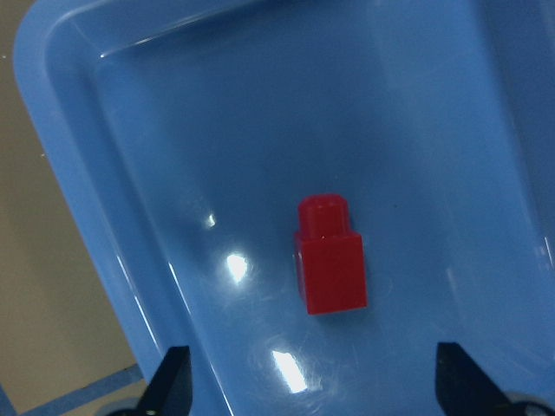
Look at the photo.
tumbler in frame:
Nope.
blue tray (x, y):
131,173
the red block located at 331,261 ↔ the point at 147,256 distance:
9.5 centimeters.
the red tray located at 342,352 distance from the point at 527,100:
No red tray in this image.
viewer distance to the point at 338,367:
24.0 centimeters.
